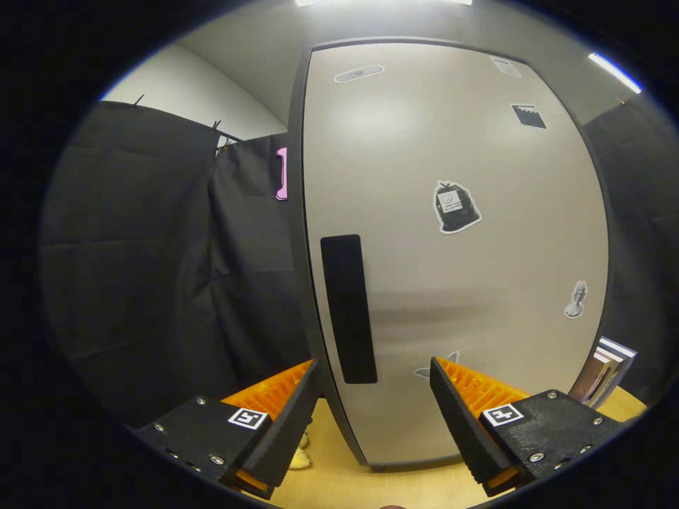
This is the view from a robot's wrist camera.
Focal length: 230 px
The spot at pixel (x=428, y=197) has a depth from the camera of 182 mm.
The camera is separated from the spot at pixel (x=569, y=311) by 151 mm.
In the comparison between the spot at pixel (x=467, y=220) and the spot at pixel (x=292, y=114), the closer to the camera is the spot at pixel (x=467, y=220).
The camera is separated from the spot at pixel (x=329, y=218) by 201 mm.
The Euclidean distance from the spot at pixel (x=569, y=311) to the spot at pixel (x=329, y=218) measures 281 mm.
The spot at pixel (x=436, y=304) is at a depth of 187 mm.
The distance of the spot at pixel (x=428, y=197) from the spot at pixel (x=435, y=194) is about 7 mm.
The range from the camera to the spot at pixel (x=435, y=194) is 181 mm.
